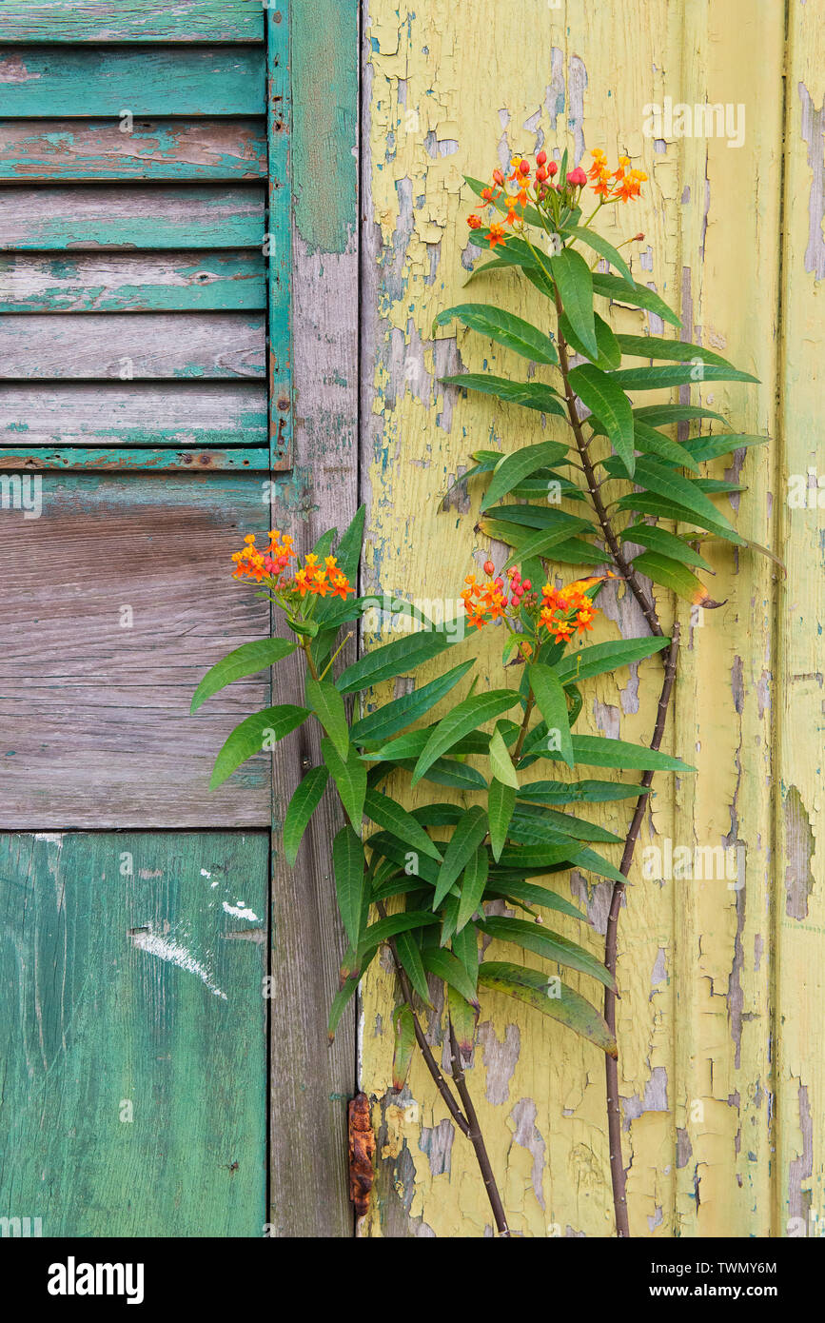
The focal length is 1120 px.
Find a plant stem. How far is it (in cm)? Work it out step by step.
Position in the image: (615, 945)
Endpoints: (620, 1235), (673, 627)
Size in the image = √((673 - 620)² + (1235 - 627)²) = 610 px
Real size ≈ 43.9 cm
Distance = focal length · real size / size in the image = 1120 · 43.9 / 610 = 80.6 cm
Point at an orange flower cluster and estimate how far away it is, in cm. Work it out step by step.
Position in the image: (279, 565)
Endpoints: (236, 552), (353, 589)
Size in the image = √((353 - 236)² + (589 - 552)²) = 123 px
Real size ≈ 7.9 cm
Distance = focal length · real size / size in the image = 1120 · 7.9 / 123 = 71.9 cm
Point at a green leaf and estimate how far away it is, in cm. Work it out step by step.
Position in the image: (676, 376)
Endpoints: (612, 379), (756, 377)
Size in the image = √((756 - 612)² + (379 - 377)²) = 144 px
Real size ≈ 9.9 cm
Distance = focal length · real size / size in the image = 1120 · 9.9 / 144 = 77.0 cm
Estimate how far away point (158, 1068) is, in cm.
82.4
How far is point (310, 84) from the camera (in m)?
0.814
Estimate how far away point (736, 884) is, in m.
0.829
